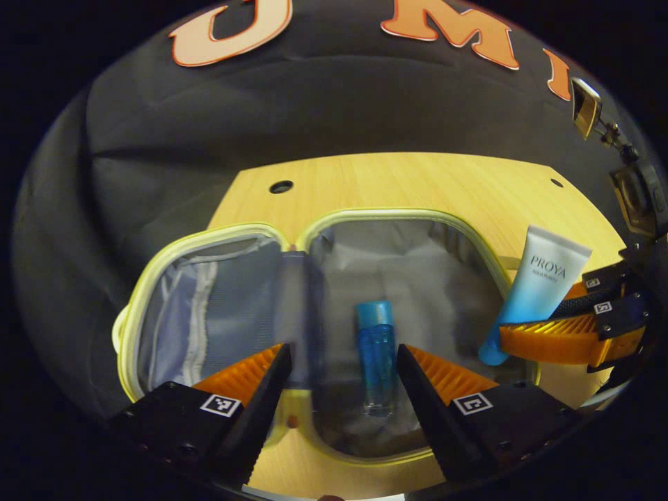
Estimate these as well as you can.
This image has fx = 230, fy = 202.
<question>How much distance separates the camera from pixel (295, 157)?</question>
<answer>It's about 560 millimeters away.</answer>
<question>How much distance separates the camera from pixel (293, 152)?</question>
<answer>It's about 524 millimeters away.</answer>
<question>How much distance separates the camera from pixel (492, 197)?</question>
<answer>It's about 448 millimeters away.</answer>
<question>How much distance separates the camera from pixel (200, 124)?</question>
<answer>It's about 379 millimeters away.</answer>
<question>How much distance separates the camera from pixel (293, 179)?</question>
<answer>It's about 541 millimeters away.</answer>
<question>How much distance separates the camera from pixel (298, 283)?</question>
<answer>It's about 213 millimeters away.</answer>
